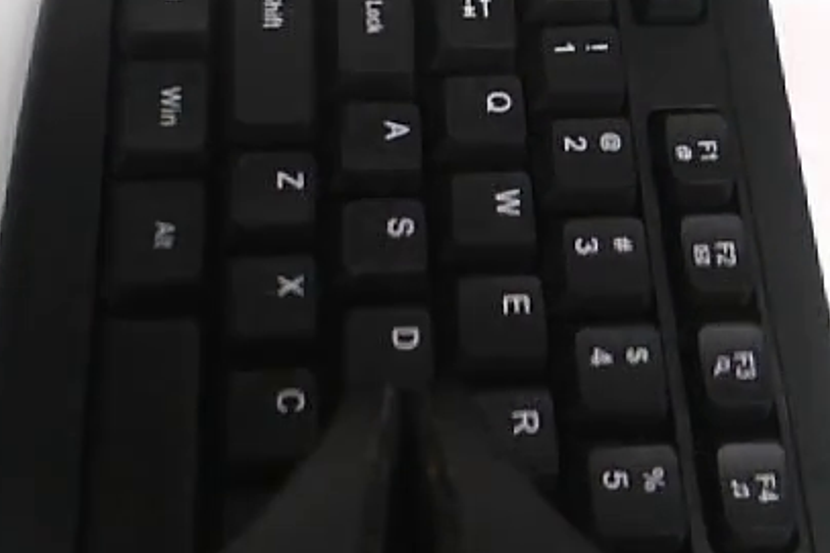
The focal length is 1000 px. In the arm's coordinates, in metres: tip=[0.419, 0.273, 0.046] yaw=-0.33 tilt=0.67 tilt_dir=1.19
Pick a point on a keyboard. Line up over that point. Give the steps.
Keyboard: at (327, 162)
Where the gripper would land: (380, 519)
Error right in the image ≈ -0.011 m
Error up in the image ≈ 0.060 m
Image right, in the arm's axes = (cos(yaw), sin(yaw)) = (cos(-0.33), sin(-0.33)) = (0.946, -0.324)
Image up, in the arm's axes = (-sin(yaw), cos(yaw)) = (0.324, 0.946)
Move = error right × image right + error up × image up = -0.011 × (0.946, -0.324) + 0.060 × (0.324, 0.946) = (0.009, 0.060) m
Target = tip + move = (0.419, 0.273) + (0.009, 0.060) = (0.428, 0.333) m
Distance to move = √(0.009² + 0.060²) = 0.061 m
Lined up already (within 0.02 m)? 0.061 ≥ 0.02, so no
